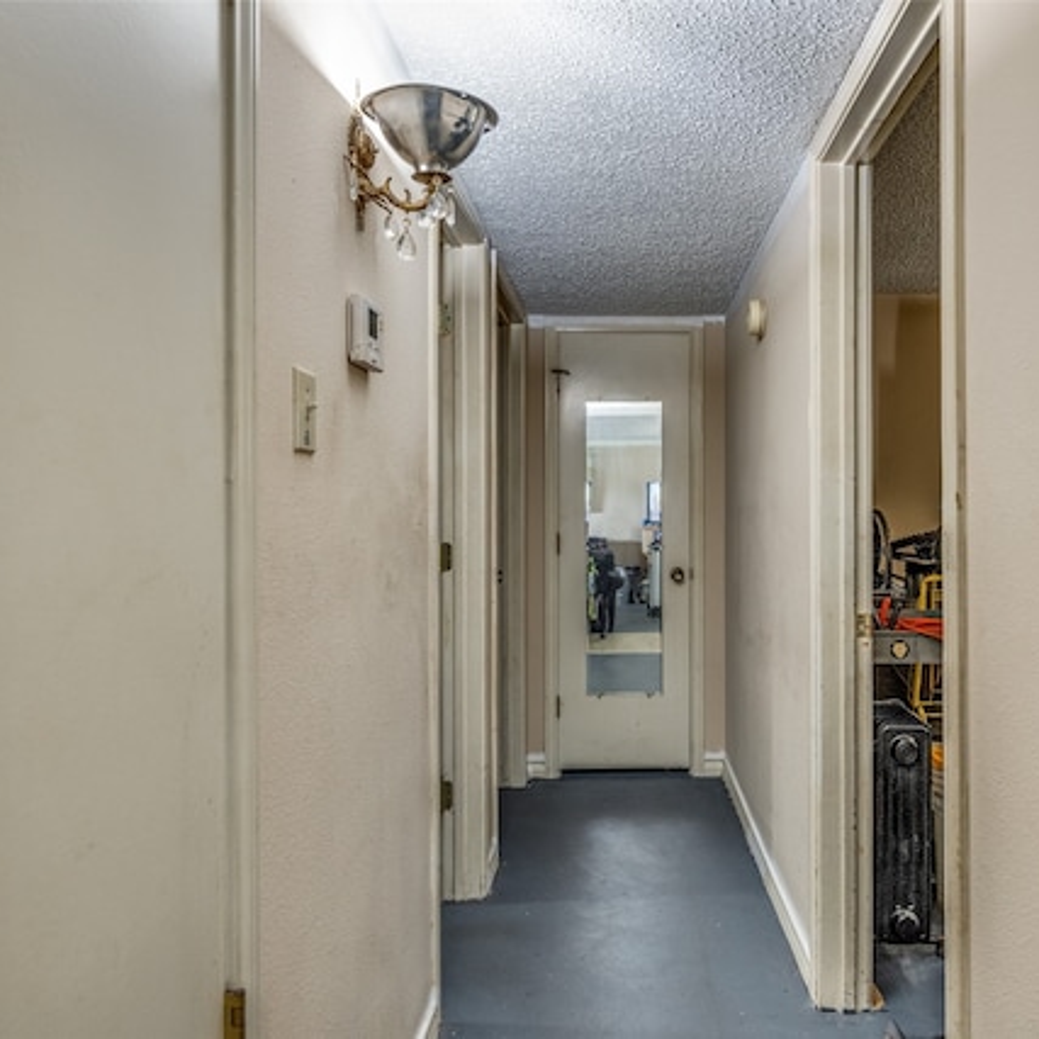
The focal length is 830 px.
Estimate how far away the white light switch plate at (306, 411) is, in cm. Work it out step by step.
Edges: (305, 369), (305, 454)
True span ~ 12.5 cm
Span in pixels = 454 - 369 = 85 px
Depth = focal length * true span / span in pixels = 830 * 12.5 / 85 = 122.1 cm
